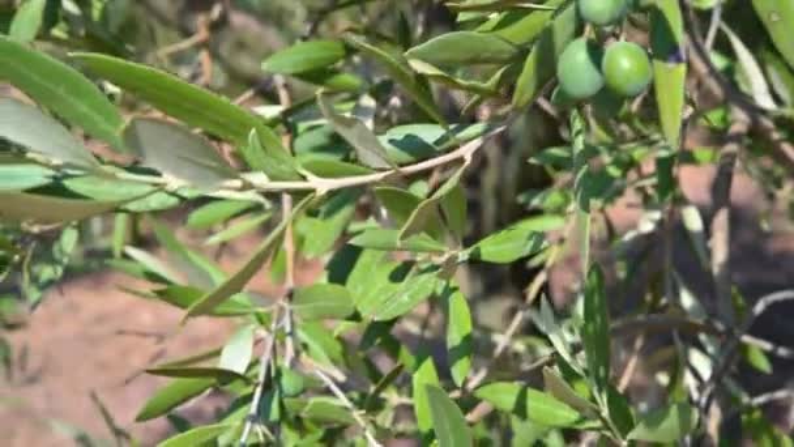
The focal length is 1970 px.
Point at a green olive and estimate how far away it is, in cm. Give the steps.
Position in the image: (580, 69)
Edges: (577, 99), (583, 38)
Size in pixels = sqrt((583 - 577)^2 + (99 - 38)^2) = 61 px
Physical size ≈ 1.9 cm
Distance = focal length * physical size / size in pixels = 1970 * 1.9 / 61 = 61.4 cm
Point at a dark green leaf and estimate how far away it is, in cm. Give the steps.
Position in the image: (179, 97)
Edges: (72, 55), (281, 149)
Size in pixels = sqrt((281 - 72)^2 + (149 - 55)^2) = 229 px
Physical size ≈ 7.5 cm
Distance = focal length * physical size / size in pixels = 1970 * 7.5 / 229 = 64.5 cm
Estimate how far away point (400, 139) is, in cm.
69.0
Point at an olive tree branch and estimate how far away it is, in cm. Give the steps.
Position in the image: (367, 178)
Edges: (226, 188), (503, 128)
Size in pixels = sqrt((503 - 226)^2 + (188 - 128)^2) = 283 px
Physical size ≈ 9.4 cm
Distance = focal length * physical size / size in pixels = 1970 * 9.4 / 283 = 65.4 cm
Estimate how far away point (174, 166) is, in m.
0.600
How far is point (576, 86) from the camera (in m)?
0.594
